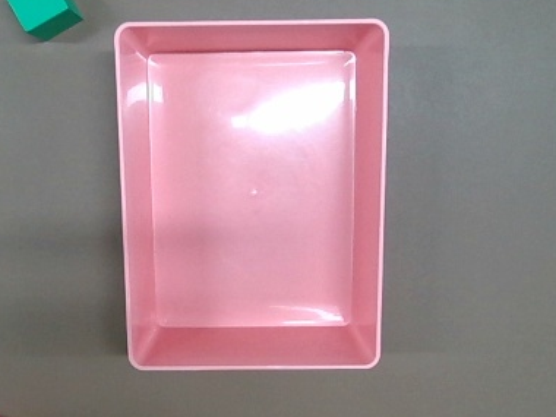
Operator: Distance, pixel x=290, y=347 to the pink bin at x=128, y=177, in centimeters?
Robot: 23.7 centimetres.
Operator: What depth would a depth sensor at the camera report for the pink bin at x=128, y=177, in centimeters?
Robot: 52.3 centimetres.
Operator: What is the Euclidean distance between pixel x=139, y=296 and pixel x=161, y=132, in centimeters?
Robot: 17.5 centimetres.
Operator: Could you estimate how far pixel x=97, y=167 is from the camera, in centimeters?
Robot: 60.3 centimetres.
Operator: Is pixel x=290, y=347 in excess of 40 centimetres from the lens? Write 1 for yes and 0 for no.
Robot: 1
